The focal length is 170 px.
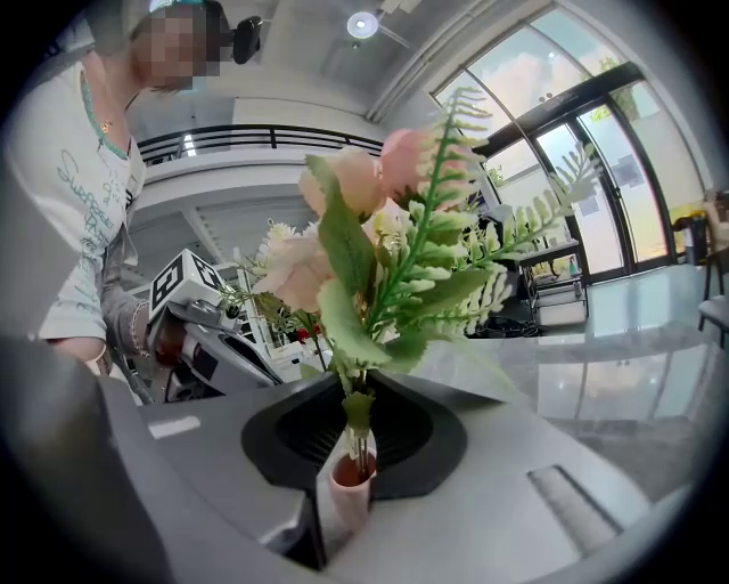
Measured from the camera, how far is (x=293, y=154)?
1.694 m

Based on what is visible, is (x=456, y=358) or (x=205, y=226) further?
(x=205, y=226)

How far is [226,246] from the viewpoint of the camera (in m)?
2.864

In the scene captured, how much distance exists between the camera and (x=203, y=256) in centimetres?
273.2

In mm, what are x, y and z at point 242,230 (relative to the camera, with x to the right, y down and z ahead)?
(-2125, -1014, 2647)

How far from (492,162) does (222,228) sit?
466.7 cm

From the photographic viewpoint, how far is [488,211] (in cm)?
217.1

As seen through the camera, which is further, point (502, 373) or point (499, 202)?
point (499, 202)

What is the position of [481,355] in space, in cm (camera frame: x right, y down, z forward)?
(28.5, 16.0, 34.7)

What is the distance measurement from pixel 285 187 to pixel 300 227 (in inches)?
65.81

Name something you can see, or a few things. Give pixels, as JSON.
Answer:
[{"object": "small pink vase", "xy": [350, 484]}, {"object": "flowers", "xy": [366, 240]}]

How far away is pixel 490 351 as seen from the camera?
34.2 centimetres

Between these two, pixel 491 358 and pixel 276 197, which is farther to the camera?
pixel 276 197

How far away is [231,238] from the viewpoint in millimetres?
2725

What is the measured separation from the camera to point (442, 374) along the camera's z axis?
0.338m

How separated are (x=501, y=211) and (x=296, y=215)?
11.010 feet

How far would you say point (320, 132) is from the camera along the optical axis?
89.80 inches

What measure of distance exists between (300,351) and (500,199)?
3934mm
